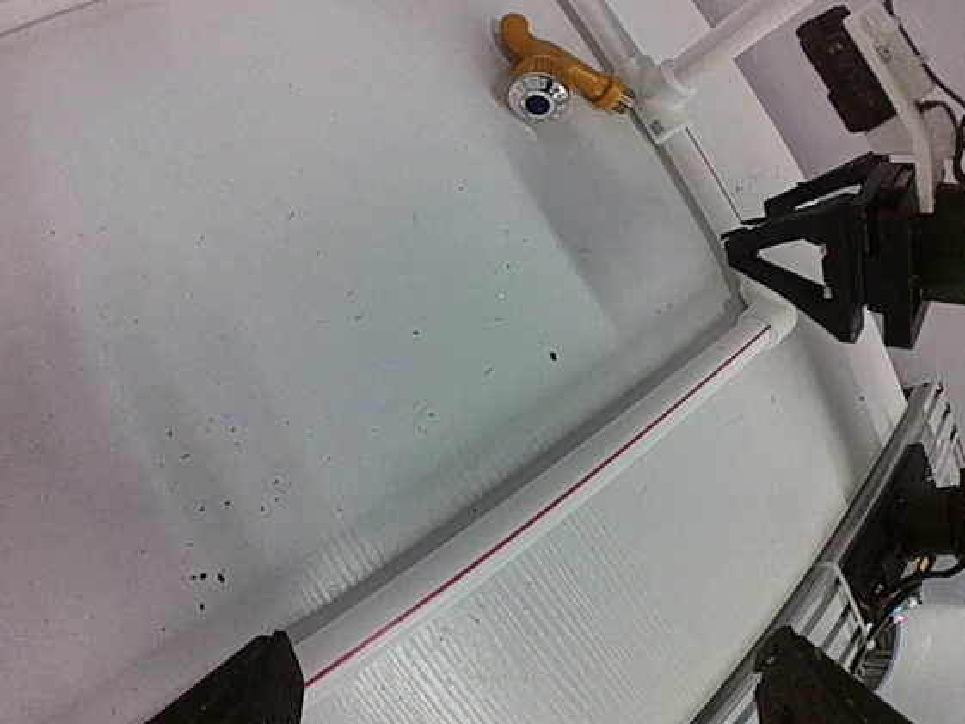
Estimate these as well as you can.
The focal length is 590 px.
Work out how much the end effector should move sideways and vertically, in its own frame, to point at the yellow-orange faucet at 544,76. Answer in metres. Right 0.004 m and up 0.112 m
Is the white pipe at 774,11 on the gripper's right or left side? Right
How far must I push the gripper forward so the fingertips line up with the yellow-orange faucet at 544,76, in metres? 0.331 m
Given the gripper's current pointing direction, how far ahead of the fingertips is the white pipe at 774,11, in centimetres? 30.3 cm
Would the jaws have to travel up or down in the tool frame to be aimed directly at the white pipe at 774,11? Up
